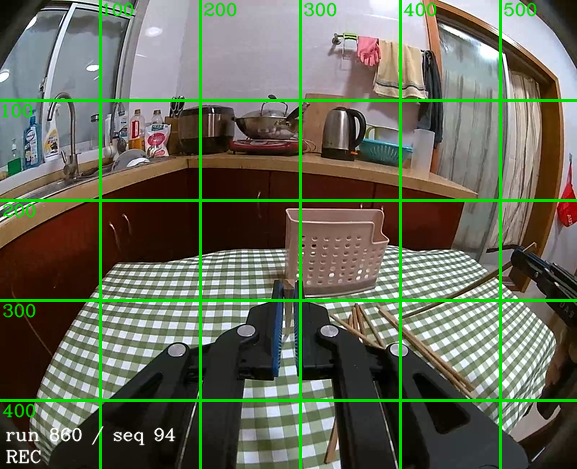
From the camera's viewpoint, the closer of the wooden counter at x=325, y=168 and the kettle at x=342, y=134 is the wooden counter.
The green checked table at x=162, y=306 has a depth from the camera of 0.326 metres.
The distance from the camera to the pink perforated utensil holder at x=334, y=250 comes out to 0.352 metres.
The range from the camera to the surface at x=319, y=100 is 1.075 metres.
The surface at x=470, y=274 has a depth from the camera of 0.453 metres.
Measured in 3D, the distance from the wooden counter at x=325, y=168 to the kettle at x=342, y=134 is 0.261 metres.
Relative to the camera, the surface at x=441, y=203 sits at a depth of 0.650 metres.
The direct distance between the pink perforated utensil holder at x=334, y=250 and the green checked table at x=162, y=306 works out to 0.309 metres.
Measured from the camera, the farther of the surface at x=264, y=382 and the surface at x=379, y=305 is the surface at x=379, y=305.
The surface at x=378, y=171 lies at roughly 0.659 metres from the camera.
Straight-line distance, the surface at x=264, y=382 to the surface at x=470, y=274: 0.583 metres.
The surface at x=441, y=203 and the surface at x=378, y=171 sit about 0.271 metres from each other.
